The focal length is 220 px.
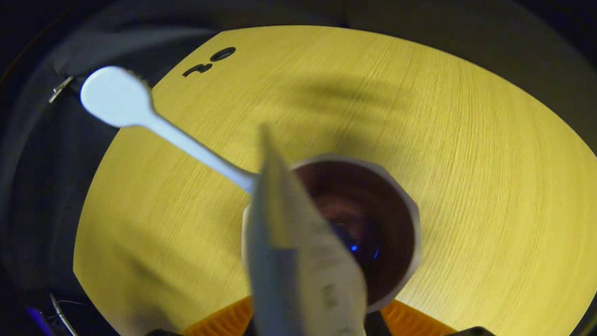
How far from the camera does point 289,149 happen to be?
23.7 cm

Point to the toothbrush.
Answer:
[119, 99]

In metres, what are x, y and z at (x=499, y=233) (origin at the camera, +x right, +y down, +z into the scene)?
(0.216, 0.068, 0.146)

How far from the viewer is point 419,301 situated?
14.3 centimetres

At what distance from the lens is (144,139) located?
293mm

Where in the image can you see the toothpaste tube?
[304,277]

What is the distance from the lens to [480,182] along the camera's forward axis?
0.576 feet

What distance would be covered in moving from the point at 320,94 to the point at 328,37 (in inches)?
6.92

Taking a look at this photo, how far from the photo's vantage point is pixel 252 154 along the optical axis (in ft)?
0.802

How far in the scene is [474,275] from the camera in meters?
0.138

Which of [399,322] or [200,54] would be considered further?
[200,54]

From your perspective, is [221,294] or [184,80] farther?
[184,80]

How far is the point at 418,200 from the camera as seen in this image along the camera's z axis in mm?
185

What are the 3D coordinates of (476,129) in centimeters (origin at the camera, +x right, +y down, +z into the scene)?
(21.7, -6.7, 20.1)

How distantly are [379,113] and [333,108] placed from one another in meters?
0.055

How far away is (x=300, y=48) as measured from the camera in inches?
12.60

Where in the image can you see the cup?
(402, 223)

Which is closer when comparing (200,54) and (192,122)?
(192,122)

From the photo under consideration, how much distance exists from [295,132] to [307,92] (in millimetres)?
72

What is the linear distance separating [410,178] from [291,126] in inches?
5.74
